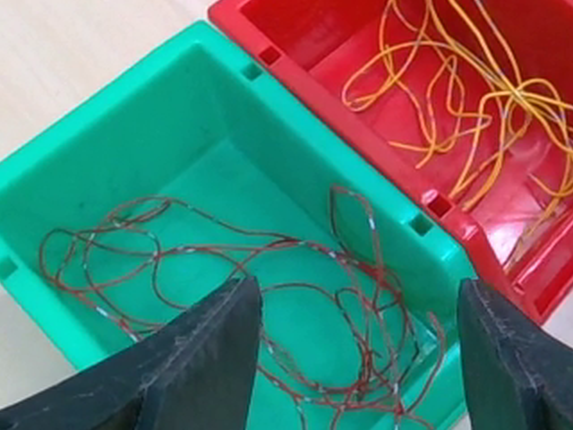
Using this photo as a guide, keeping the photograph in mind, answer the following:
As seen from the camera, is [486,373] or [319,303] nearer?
[486,373]

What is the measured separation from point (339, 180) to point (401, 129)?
0.314 ft

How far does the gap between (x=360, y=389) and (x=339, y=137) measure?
0.350 ft

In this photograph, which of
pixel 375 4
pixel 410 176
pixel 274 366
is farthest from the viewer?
pixel 375 4

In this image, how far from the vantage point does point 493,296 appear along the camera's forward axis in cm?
12.4

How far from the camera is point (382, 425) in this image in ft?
0.83

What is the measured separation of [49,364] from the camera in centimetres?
31.7

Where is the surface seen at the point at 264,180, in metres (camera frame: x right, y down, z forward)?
(-0.010, -0.016, 0.335)

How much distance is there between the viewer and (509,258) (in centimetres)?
31.0

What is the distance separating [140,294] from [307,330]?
7.5cm

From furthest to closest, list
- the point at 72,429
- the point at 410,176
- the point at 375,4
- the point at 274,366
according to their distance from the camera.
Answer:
the point at 375,4 → the point at 274,366 → the point at 410,176 → the point at 72,429

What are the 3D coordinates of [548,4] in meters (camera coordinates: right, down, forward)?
(0.110, -0.089, 0.282)

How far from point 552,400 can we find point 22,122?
0.34 m

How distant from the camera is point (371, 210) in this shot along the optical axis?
25.3 centimetres

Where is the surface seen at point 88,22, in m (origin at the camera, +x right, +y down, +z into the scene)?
(-0.103, -0.101, 0.385)

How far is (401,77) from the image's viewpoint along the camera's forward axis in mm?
351

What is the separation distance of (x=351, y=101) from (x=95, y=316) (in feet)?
0.51

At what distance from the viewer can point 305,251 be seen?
32.1 centimetres

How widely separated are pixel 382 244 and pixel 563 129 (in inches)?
4.14

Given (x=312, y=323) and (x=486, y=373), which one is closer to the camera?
(x=486, y=373)

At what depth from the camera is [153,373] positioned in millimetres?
96

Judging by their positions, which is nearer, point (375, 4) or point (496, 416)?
point (496, 416)

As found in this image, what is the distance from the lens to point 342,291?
31.0 cm
